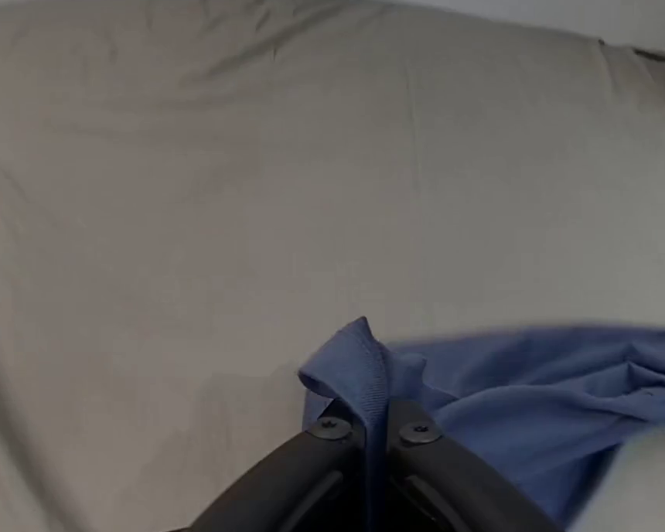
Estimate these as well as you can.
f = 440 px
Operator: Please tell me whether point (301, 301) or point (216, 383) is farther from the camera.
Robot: point (301, 301)
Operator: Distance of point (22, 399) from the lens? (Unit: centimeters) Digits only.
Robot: 28.3
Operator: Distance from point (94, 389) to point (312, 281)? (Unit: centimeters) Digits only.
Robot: 20.1
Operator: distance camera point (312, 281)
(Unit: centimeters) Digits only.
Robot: 38.6
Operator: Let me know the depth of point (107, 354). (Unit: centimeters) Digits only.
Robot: 31.9
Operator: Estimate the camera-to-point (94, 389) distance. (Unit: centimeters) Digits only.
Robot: 30.0
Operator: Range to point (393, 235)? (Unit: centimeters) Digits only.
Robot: 43.1
